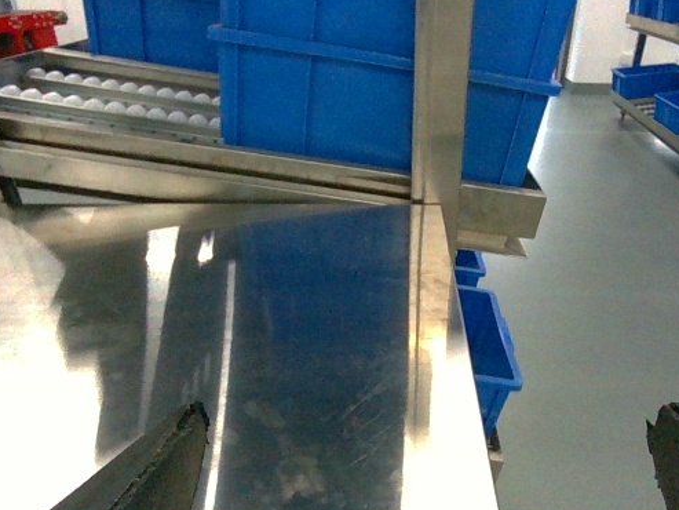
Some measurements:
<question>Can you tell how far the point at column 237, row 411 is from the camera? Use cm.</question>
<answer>The point at column 237, row 411 sits about 39.9 cm away.</answer>
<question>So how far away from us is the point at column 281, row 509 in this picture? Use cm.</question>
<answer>It's about 31.9 cm away.</answer>
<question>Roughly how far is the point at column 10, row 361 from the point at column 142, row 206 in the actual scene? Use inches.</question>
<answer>13.8 in</answer>
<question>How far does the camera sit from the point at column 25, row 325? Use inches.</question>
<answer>Roughly 20.0 in.</answer>
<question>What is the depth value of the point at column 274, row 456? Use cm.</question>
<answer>Its depth is about 35.8 cm.</answer>
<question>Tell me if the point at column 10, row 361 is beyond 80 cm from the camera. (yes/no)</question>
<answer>No</answer>
